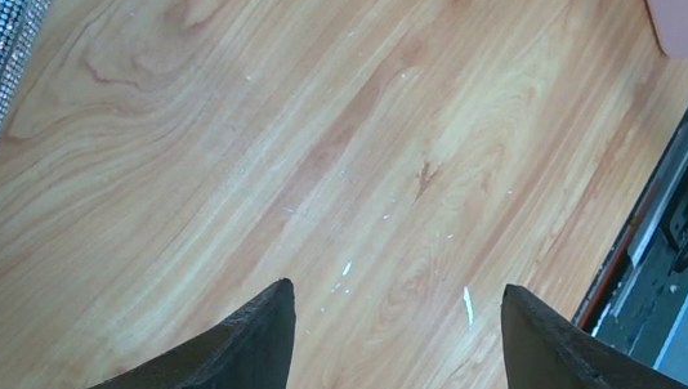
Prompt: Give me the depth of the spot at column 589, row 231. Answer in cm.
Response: 44.1

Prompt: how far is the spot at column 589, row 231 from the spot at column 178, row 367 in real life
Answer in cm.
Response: 41.9

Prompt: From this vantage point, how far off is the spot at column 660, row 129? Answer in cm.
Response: 48.4

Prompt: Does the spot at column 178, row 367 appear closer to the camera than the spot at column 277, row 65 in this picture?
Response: Yep.

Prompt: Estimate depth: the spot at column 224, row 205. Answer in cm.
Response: 27.8

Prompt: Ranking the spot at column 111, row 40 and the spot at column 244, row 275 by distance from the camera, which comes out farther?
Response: spot at column 244, row 275

